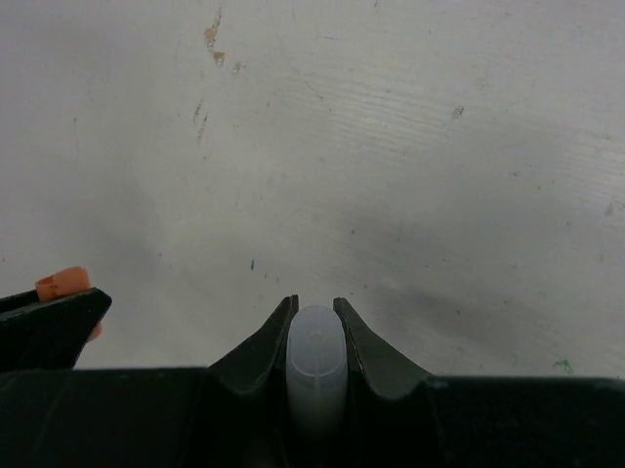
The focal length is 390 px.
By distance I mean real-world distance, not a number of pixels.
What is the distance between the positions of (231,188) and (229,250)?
36 mm

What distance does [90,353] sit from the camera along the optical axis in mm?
316

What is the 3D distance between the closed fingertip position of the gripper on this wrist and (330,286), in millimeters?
52

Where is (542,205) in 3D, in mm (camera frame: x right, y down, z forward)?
(88, -14, 150)

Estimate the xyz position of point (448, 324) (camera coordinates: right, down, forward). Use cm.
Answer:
(5.9, 3.9, 17.5)

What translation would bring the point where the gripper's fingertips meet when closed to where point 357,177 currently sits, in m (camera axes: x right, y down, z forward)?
(0.019, -0.048, 0.034)

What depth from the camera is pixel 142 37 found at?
0.768 feet

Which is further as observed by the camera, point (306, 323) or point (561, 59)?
point (561, 59)

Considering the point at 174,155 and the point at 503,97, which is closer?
the point at 503,97

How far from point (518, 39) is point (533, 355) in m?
0.13

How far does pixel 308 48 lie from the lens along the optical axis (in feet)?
0.61

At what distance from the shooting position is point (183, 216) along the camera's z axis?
0.792 feet

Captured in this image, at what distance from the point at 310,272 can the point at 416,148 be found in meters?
0.08

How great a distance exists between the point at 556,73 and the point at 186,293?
0.753 ft

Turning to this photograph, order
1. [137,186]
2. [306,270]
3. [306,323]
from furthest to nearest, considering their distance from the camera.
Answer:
[137,186]
[306,270]
[306,323]

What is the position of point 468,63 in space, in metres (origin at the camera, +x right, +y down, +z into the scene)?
(0.060, -0.072, 0.154)

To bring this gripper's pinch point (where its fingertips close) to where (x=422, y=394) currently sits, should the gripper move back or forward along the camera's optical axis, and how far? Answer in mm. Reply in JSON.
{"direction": "back", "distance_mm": 111}

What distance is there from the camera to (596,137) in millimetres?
139

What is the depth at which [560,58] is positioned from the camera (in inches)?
5.51

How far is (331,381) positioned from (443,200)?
4.42 inches

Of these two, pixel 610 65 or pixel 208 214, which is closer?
pixel 610 65

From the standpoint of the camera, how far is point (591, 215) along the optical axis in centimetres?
14.3

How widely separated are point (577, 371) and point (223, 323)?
0.19 m

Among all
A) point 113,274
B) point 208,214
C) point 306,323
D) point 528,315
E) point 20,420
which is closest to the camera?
point 20,420

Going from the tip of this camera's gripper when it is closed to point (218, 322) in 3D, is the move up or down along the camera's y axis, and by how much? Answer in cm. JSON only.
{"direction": "down", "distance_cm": 3.4}

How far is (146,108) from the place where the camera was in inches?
9.52

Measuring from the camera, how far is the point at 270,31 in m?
0.19
